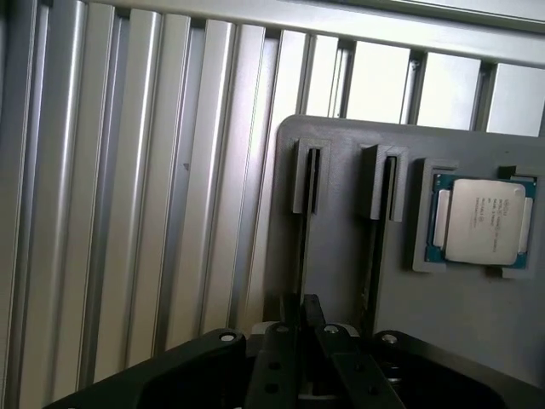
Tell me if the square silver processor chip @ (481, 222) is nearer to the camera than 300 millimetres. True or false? True.
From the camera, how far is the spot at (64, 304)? 184 millimetres.
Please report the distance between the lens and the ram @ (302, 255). 162 millimetres.
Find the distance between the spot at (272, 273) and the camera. 180 millimetres.
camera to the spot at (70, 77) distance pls 177 millimetres.
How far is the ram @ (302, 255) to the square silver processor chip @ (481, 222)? 89 millimetres.
